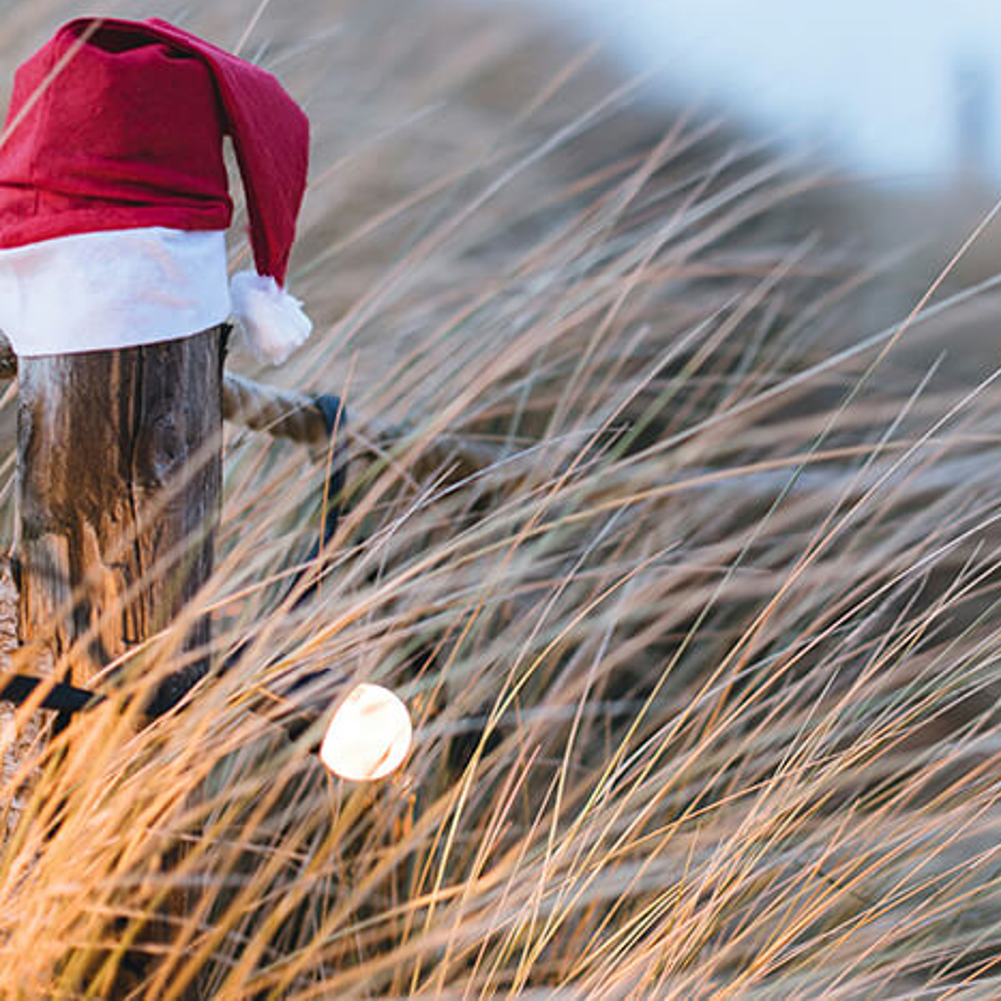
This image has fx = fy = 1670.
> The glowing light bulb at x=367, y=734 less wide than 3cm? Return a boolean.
false
